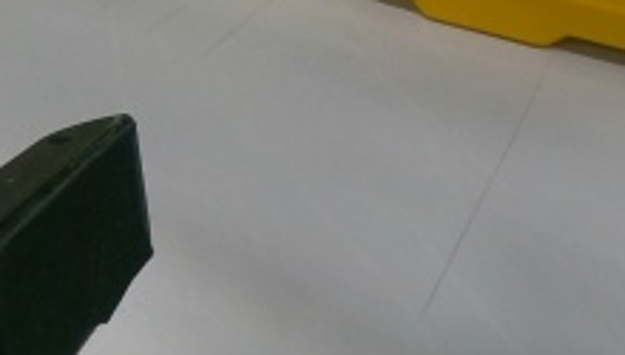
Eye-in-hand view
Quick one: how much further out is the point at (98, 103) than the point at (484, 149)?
about 0.035 m
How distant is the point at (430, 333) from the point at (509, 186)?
about 0.053 m
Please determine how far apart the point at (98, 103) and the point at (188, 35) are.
about 0.046 m
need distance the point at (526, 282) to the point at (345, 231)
about 0.050 m
